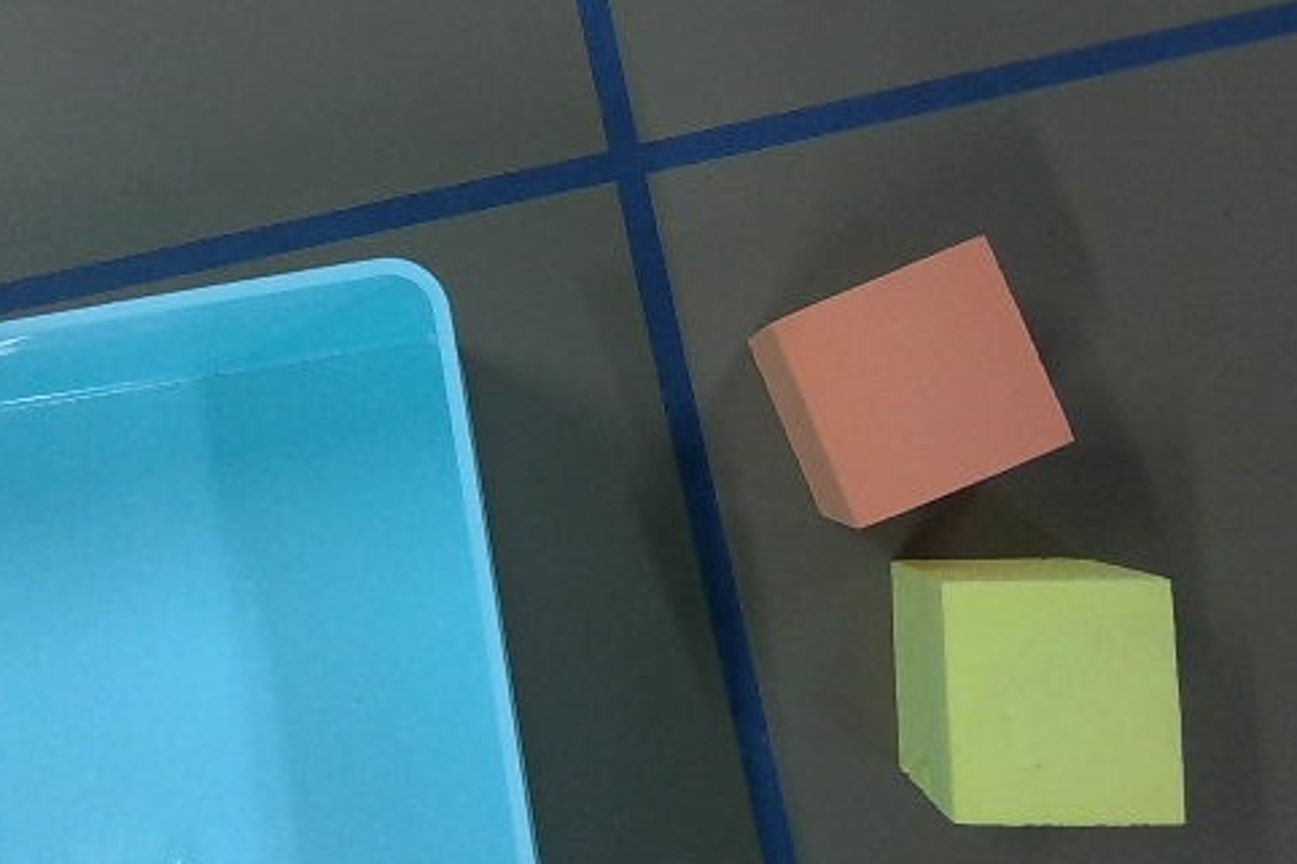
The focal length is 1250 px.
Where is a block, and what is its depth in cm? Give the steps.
Location: (1037, 666)
Opposite edges: (897, 693), (1177, 693)
Span in pixels = 1177 - 897 = 280 px
Real span ~ 7.8 cm
Depth = focal length * real span / span in pixels = 1250 * 7.8 / 280 = 34.8 cm
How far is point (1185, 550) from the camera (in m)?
0.390
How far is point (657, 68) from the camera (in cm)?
40.8
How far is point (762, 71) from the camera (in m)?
0.405
